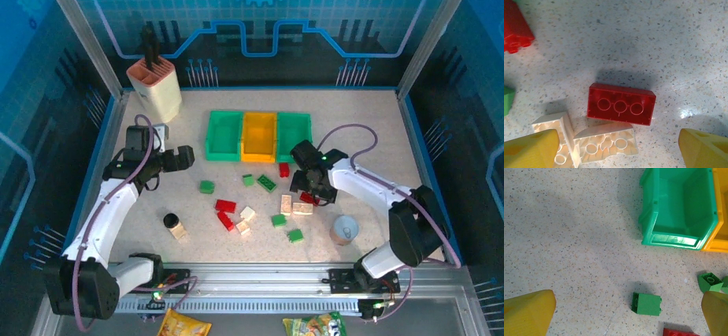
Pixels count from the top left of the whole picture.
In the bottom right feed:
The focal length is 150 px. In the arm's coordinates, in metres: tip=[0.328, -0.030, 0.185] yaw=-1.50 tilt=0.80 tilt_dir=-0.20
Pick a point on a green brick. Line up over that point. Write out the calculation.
Green brick: pixel (647, 304)
Going straight down, the gripper lands at: (601, 291)
Offset right in the image: about 0.071 m
Offset up in the image: about -0.019 m
Image right, in the arm's axes = (cos(yaw), sin(yaw)) = (cos(-1.50), sin(-1.50)) = (0.071, -0.997)
Image up, in the arm's axes = (-sin(yaw), cos(yaw)) = (0.997, 0.071)
Move = offset right * image right + offset up * image up = 0.071 * (0.071, -0.997) + (-0.019) * (0.997, 0.071) = (-0.014, -0.072) m
New position = tip + move = (0.328, -0.030) + (-0.014, -0.072) = (0.314, -0.102) m
Distance to move = sqrt((-0.014)^2 + (-0.072)^2) = 0.073 m
Lined up before the move (within 0.02 m)? 0.073 >= 0.02, so no
